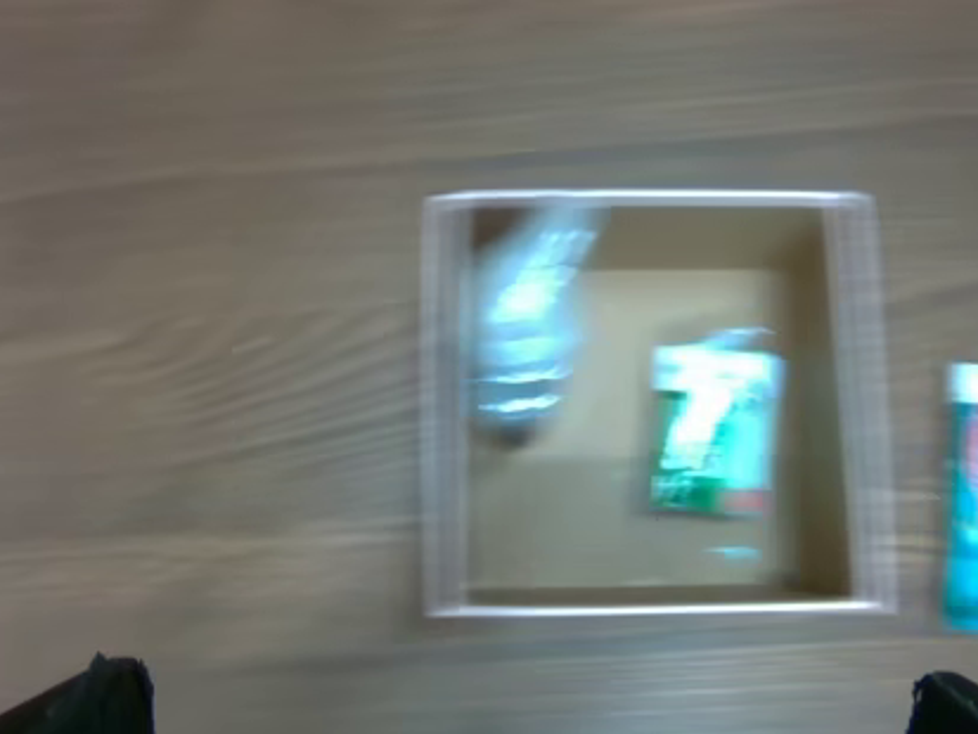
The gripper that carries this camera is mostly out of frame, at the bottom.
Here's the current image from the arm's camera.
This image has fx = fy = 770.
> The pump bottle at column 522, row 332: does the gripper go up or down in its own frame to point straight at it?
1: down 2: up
1
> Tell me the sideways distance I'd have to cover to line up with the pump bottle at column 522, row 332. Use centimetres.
left: 0.6 centimeters
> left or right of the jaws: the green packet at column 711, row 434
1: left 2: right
2
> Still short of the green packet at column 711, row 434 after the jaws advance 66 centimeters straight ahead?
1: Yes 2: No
2
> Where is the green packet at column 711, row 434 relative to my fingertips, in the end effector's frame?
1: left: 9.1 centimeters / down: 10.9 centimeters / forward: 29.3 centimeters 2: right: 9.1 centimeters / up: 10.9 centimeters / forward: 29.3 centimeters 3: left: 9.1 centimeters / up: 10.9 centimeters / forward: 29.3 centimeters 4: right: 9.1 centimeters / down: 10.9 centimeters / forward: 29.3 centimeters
4
